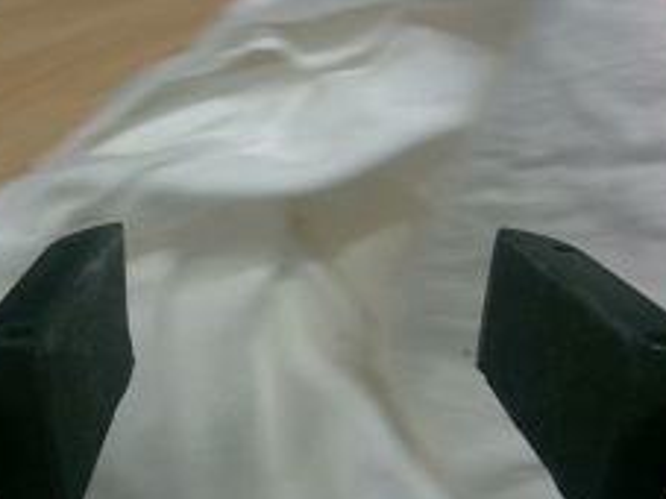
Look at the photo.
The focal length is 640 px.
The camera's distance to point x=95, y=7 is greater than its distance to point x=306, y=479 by 16.7 cm.
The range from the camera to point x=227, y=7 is 37.5 cm.
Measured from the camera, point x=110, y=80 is 32.5 cm away.
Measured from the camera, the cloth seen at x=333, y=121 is 31.7 cm away.
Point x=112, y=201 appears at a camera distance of 27.0 cm.
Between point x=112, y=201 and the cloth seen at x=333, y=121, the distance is 11.4 cm.
